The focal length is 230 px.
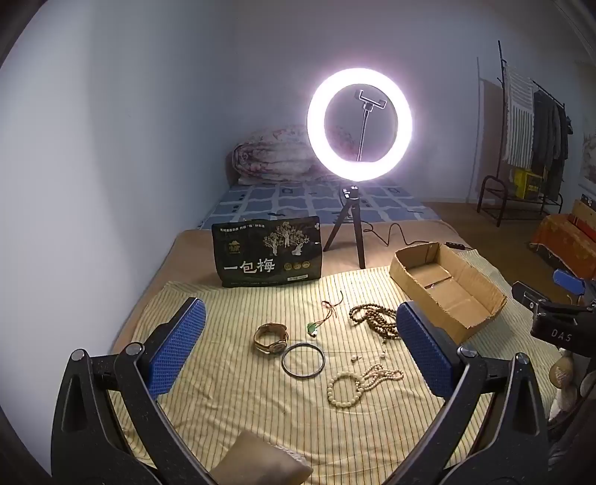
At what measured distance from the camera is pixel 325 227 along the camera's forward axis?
767 millimetres

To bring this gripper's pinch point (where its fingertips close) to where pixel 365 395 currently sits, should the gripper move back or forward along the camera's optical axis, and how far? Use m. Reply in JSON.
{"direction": "forward", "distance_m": 0.142}

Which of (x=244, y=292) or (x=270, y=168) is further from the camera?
(x=270, y=168)

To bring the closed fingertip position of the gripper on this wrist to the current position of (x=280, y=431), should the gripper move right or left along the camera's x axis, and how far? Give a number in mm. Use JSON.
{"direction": "left", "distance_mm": 25}

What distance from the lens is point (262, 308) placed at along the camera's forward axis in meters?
0.447

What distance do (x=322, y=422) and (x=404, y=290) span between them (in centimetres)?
32.3

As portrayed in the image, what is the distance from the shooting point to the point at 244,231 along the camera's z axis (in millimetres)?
476

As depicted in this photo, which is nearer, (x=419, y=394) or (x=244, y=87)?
(x=419, y=394)

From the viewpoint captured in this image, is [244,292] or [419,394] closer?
[419,394]

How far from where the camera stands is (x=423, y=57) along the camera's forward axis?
1.248 metres

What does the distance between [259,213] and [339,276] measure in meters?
0.491

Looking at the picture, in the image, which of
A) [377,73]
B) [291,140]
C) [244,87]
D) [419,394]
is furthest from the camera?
[244,87]

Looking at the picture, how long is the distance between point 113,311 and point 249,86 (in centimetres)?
160.7

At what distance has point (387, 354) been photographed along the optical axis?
0.333 m

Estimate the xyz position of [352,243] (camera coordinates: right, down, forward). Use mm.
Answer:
(161, 20, 675)

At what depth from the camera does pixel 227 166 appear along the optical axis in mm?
1238

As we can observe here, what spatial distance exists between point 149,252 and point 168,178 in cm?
24.7

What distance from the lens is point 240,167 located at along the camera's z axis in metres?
1.223

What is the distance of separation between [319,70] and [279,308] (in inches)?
63.41

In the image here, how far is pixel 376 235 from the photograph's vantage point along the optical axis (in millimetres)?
708

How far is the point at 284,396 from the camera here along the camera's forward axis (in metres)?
0.281

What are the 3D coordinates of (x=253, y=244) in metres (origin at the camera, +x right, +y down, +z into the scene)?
(-0.096, 0.016, 0.484)

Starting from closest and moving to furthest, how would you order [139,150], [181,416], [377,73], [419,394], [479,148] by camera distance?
[181,416] < [419,394] < [377,73] < [139,150] < [479,148]

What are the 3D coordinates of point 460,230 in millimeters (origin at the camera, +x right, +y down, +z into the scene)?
(1211, -48, 1409)

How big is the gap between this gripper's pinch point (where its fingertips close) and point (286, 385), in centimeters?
25.6

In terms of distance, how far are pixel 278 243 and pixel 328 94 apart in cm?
32.9

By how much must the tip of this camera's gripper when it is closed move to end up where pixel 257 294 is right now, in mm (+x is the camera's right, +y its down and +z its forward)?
(-90, 91, 351)
